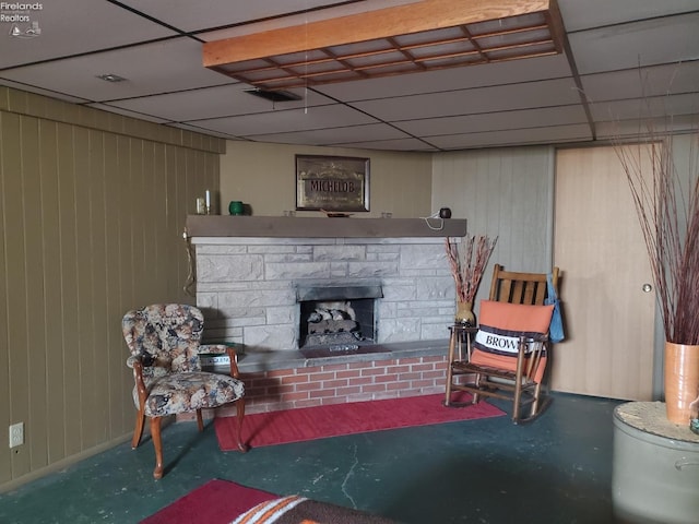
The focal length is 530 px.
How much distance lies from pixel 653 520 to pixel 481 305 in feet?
7.78

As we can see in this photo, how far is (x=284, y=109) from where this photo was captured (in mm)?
3051

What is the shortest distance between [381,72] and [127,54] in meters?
1.02

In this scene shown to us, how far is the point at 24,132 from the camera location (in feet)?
9.09

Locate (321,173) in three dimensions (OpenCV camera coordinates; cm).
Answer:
(-23, -74, 442)

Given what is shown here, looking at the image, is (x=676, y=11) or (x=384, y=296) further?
(x=384, y=296)

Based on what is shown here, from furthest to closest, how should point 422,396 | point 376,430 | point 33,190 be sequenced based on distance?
1. point 422,396
2. point 376,430
3. point 33,190

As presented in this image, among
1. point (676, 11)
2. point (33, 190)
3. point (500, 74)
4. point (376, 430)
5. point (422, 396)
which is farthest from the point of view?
point (422, 396)

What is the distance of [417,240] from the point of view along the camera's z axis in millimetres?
4477

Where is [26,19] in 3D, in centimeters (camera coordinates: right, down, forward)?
(-105, -79, 173)

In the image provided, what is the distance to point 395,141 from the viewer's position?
411 cm

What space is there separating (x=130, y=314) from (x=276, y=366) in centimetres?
110

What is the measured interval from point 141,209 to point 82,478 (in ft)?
5.41

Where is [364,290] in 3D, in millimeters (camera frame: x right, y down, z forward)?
(121, 237, 4348)

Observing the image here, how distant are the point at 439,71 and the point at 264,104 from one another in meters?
1.07

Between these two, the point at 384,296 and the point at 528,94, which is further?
the point at 384,296

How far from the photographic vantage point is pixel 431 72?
7.57 ft

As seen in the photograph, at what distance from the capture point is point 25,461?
111 inches

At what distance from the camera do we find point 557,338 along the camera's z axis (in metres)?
3.96

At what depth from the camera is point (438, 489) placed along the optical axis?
274cm

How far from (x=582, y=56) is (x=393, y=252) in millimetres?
2510

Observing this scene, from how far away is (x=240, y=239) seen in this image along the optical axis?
396 centimetres

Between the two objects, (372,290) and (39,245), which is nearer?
(39,245)
